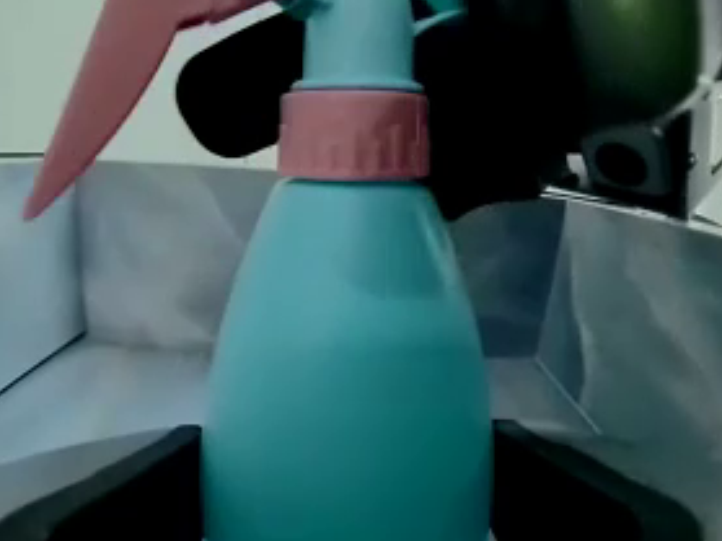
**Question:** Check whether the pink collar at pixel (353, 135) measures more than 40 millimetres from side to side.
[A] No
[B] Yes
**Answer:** [A]

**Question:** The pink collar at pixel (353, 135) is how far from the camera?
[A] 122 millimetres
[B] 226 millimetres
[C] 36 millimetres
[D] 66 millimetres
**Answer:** [D]

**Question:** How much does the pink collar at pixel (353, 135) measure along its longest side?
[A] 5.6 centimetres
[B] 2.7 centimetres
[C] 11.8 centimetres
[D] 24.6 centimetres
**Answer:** [B]

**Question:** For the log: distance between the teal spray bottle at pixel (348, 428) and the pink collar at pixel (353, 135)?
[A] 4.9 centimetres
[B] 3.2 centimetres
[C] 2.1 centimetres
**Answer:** [A]

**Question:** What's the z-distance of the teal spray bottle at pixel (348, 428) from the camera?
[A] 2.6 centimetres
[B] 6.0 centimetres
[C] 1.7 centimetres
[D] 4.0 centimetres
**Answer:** [B]

